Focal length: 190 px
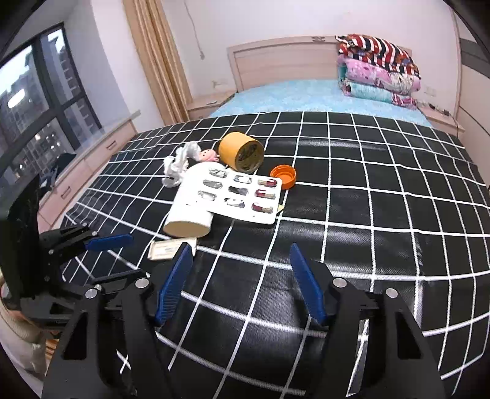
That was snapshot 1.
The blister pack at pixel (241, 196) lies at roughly 200 mm from the camera.
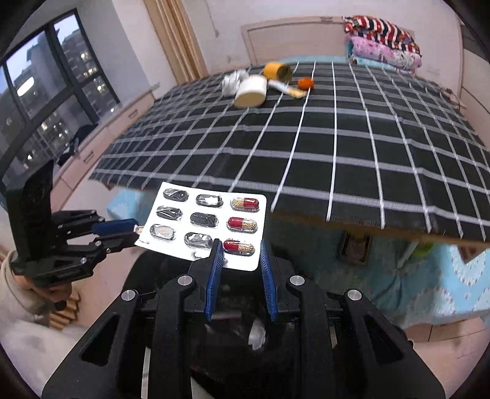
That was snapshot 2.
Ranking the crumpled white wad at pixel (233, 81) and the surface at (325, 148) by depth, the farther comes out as the crumpled white wad at pixel (233, 81).
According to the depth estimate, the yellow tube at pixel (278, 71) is 300 mm from the camera.
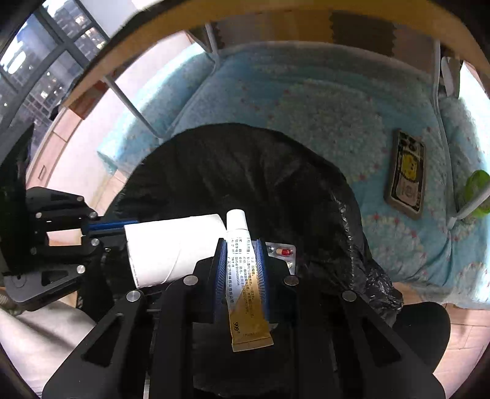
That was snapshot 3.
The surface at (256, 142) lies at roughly 138 mm from the camera.
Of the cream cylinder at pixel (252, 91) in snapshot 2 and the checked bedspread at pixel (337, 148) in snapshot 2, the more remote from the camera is the cream cylinder.
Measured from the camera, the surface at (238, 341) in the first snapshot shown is 120 mm away.
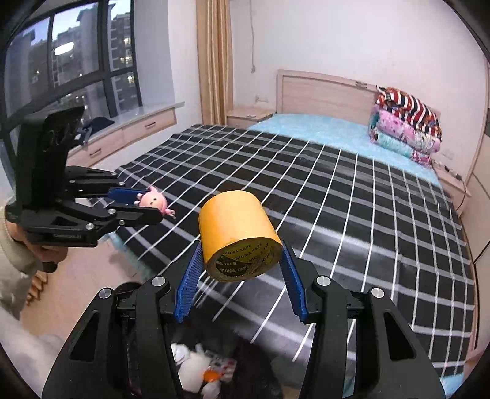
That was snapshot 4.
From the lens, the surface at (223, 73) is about 1673 mm away.
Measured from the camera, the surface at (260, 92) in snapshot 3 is 362 mm away.
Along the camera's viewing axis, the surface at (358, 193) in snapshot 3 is 244 mm out.
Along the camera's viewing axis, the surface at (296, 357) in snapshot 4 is 136 mm out.
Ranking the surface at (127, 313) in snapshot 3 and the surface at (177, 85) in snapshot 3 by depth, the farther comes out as the surface at (177, 85) in snapshot 3.
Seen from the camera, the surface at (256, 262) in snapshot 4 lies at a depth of 112 mm.
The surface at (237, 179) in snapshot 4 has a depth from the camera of 375 mm.
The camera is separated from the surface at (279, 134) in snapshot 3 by 125 mm.
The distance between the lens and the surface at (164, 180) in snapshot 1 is 261 mm.
